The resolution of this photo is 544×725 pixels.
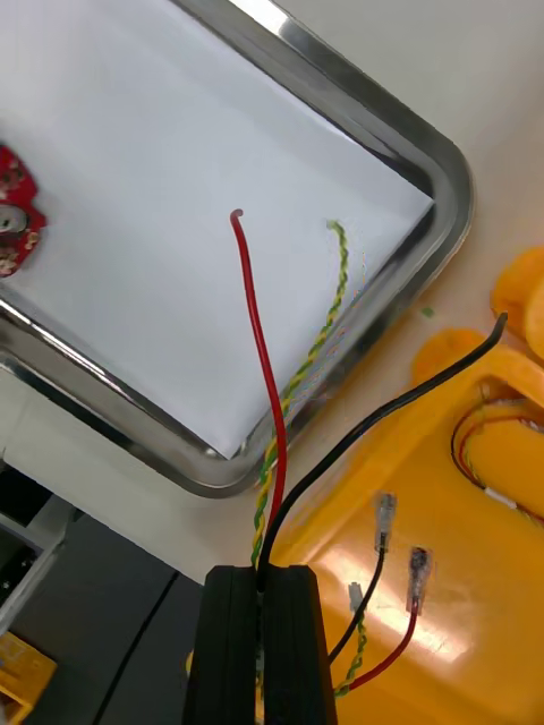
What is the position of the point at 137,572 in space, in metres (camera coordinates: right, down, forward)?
(-0.373, 0.631, 1.331)

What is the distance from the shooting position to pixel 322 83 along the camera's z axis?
0.22 meters

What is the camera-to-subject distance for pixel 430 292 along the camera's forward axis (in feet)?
0.90

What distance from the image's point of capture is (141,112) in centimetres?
25.7

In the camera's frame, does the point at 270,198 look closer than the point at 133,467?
Yes

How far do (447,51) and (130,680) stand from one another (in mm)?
1817

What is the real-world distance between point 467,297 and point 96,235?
0.23 m

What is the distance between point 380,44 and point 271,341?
17.5 centimetres

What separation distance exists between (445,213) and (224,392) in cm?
17.3

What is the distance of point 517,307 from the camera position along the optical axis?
25.0cm

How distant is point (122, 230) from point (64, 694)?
1.90 meters

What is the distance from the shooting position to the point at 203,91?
250mm

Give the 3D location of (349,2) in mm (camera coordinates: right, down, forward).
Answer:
(46, -188, 231)

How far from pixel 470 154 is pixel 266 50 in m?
0.12

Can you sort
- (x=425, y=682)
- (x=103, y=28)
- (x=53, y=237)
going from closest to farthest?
(x=103, y=28), (x=53, y=237), (x=425, y=682)

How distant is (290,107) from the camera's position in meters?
0.25

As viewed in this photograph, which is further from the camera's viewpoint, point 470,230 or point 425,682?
point 425,682

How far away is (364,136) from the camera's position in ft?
0.80

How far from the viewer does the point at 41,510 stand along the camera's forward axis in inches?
24.14

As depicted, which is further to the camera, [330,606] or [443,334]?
[330,606]

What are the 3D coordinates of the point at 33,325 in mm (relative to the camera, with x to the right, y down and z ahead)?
(-158, -25, 308)

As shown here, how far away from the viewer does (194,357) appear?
0.989ft

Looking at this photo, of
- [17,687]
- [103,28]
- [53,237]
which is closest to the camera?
[103,28]
